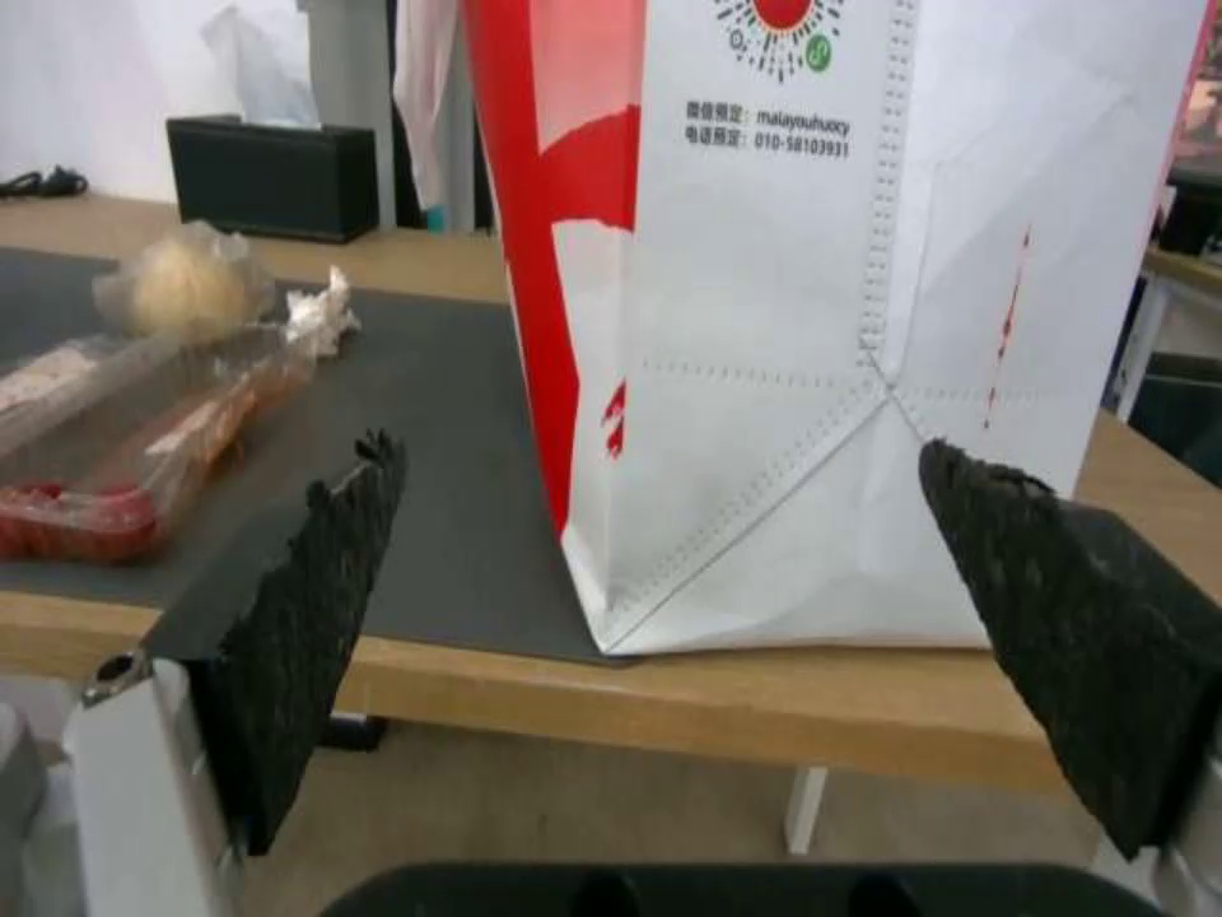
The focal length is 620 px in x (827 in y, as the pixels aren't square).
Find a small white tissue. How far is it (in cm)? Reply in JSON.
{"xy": [320, 316], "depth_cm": 47.2}
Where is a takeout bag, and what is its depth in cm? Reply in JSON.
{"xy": [816, 237], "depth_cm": 20.5}
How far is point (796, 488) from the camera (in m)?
0.230
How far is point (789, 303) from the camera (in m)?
0.212
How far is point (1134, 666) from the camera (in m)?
0.079
